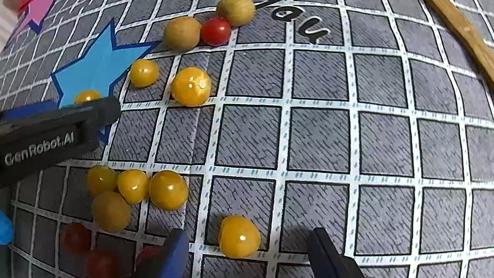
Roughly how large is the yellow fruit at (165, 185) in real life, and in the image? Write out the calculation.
Physical size ≈ 2.1 cm
Edges: (158, 172), (177, 208)
Size in pixels = √((177 − 158)² + (208 − 172)²) = 41 px
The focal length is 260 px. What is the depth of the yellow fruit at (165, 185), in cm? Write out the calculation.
Distance = focal length × physical size / size in pixels = 260 × 2.1 / 41 = 13.3 cm
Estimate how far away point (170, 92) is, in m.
0.161
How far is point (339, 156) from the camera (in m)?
0.132
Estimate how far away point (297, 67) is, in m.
0.149
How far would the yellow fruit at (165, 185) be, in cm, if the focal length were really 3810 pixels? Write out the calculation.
Distance = focal length × physical size / size in pixels = 3810 × 2.1 / 41 = 195.1 cm
